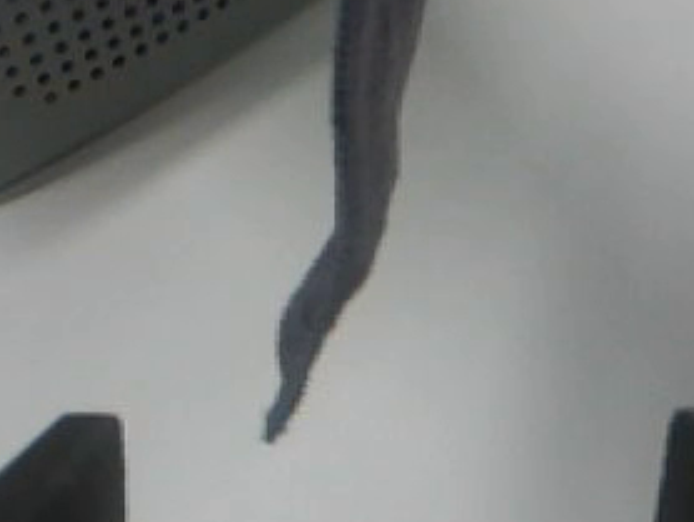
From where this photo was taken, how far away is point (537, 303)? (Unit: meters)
0.430
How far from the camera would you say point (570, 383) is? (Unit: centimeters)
41.0
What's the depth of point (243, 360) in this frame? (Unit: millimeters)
419
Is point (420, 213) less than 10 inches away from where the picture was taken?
No.
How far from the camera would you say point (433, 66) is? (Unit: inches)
19.7
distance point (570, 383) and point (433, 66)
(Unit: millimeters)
154
